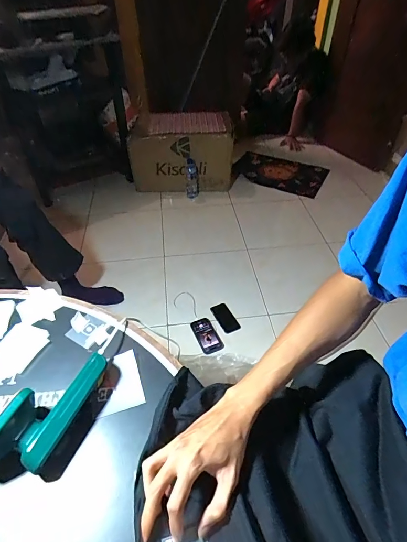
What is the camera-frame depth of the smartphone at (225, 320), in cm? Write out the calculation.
Opposite edges: (216, 305), (234, 331)
Real size across the view ≈ 12.7 cm
Apparent size = sqrt((234 - 216)^2 + (331 - 305)^2) = 32 px
Focal length ≈ 330 px
Depth = focal length * real size / apparent size = 330 * 12.7 / 32 = 131.0 cm
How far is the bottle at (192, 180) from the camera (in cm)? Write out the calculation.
Opposite edges: (191, 158), (192, 199)
Real size across the view ≈ 23.2 cm
Apparent size = sqrt((192 - 191)^2 + (199 - 158)^2) = 41 px
Depth = focal length * real size / apparent size = 330 * 23.2 / 41 = 186.7 cm
